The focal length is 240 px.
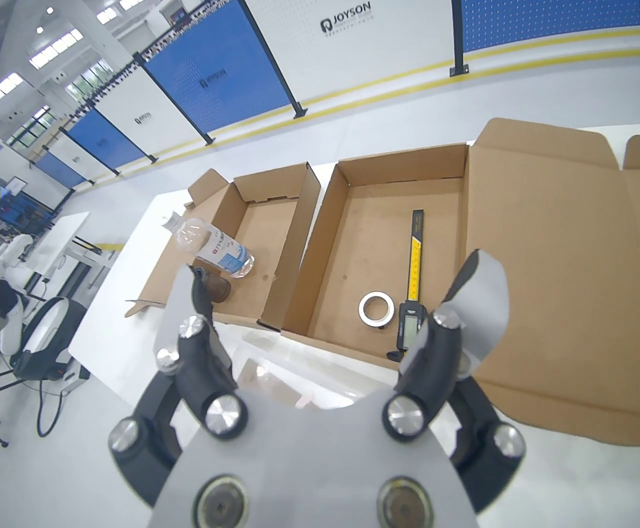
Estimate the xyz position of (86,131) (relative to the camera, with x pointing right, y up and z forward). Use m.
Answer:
(-3.959, 2.064, 3.763)

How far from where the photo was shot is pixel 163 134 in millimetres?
3483

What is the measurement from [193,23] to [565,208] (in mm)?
3012

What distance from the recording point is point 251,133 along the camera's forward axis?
2779mm

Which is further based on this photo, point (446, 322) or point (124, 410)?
point (124, 410)

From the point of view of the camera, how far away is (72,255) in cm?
235.8

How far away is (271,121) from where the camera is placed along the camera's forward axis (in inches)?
104.64

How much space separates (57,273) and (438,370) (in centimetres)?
454.7

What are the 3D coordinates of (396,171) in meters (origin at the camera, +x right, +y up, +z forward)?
(0.136, 0.142, 0.416)

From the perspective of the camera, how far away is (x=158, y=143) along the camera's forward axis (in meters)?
3.700

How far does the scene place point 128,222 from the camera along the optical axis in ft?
10.174

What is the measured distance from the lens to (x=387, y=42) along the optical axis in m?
1.789

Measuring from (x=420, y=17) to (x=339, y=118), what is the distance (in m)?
0.906

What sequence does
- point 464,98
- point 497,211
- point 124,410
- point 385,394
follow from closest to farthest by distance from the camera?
point 385,394
point 497,211
point 124,410
point 464,98

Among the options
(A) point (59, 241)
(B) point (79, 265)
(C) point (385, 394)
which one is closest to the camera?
(C) point (385, 394)

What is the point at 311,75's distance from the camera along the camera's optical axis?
217.8cm

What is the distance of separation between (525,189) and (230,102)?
10.270 ft

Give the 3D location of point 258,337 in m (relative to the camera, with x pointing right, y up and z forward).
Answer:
(-0.104, -0.145, 0.409)

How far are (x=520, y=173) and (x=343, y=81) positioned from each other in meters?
2.383

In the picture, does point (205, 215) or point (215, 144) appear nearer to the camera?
point (205, 215)

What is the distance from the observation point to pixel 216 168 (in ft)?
9.049

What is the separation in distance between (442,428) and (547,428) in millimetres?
121

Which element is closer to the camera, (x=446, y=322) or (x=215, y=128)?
(x=446, y=322)
